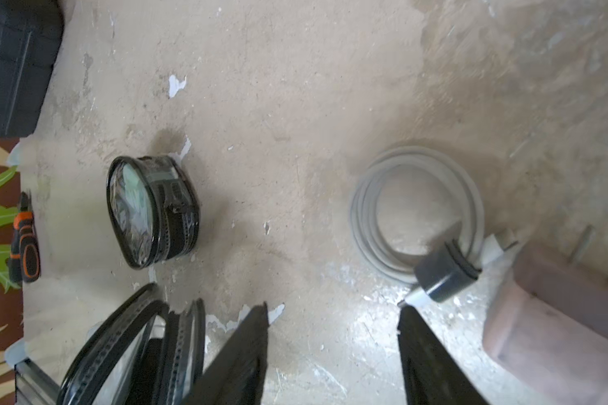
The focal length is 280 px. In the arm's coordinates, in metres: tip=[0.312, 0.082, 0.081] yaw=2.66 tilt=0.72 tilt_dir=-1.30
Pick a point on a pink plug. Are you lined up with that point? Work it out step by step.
Pink plug: at (570, 325)
Where the gripper would land if lowered straight down: (399, 266)
Gap right in the picture ≈ 0.070 m
Gap up in the picture ≈ -0.003 m
Picture right, in the arm's axes = (cos(yaw), sin(yaw)) = (cos(2.66), sin(2.66)) = (-0.886, 0.463)
Picture up, in the arm's axes = (-sin(yaw), cos(yaw)) = (-0.463, -0.886)
Move = gap right × picture right + gap up × picture up = 0.070 × (-0.886, 0.463) + (-0.003) × (-0.463, -0.886) = (-0.061, 0.035) m
Target = tip + move = (0.312, 0.082) + (-0.061, 0.035) = (0.251, 0.117) m
Length of the move = √((-0.061)² + 0.035²) = 0.070 m
Lined up (within 0.02 m)? 0.070 ≥ 0.02, so no
